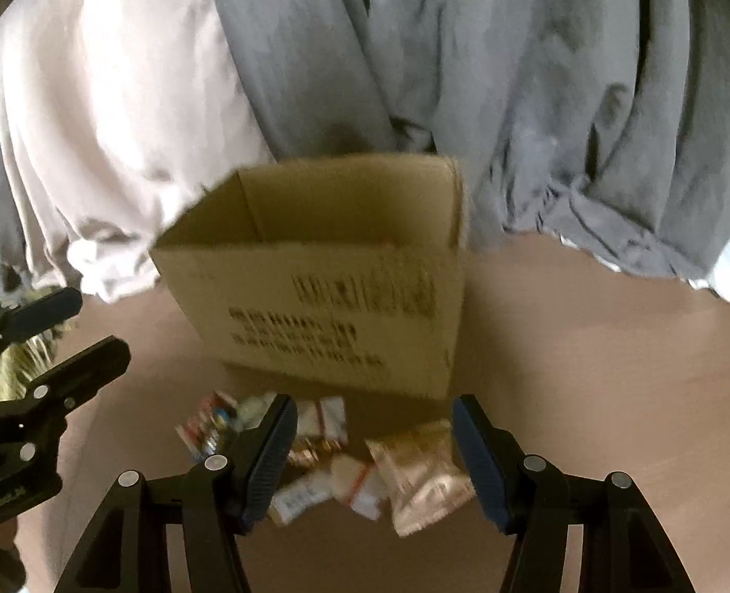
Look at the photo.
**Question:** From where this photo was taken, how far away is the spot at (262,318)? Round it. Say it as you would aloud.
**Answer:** twenty-two centimetres

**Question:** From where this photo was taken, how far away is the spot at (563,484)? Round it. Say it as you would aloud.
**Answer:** six centimetres

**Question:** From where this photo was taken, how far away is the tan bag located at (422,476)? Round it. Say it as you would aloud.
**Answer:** eighteen centimetres

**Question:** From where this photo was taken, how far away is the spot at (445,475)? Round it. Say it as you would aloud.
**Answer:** eighteen centimetres

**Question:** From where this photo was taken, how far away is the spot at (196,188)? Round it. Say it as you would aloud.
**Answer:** thirty-seven centimetres

